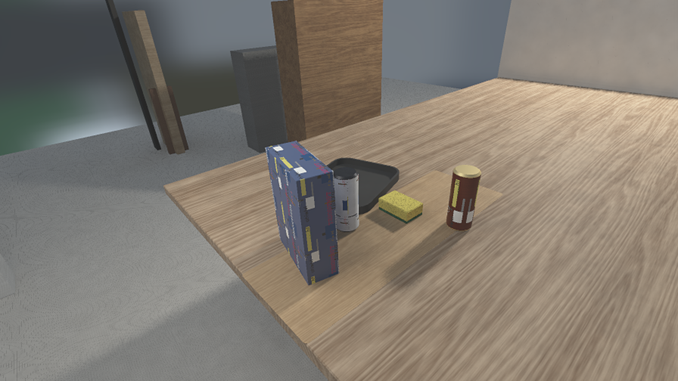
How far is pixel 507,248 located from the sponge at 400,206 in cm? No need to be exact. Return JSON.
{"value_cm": 23}
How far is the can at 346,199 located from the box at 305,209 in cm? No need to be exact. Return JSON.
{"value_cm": 17}
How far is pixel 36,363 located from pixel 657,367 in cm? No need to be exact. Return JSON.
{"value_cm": 198}
